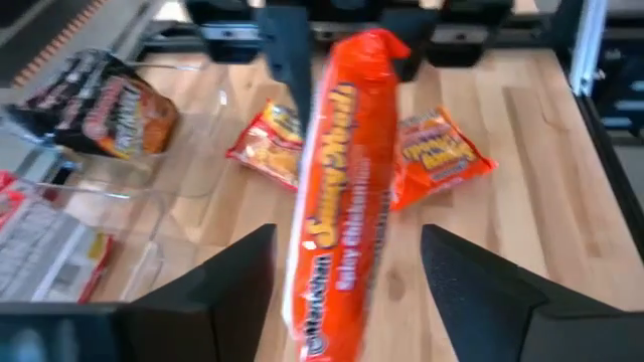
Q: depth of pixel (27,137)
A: 41.3 centimetres
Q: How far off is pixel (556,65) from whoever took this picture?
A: 50.8 centimetres
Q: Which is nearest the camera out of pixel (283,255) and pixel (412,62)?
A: pixel (412,62)
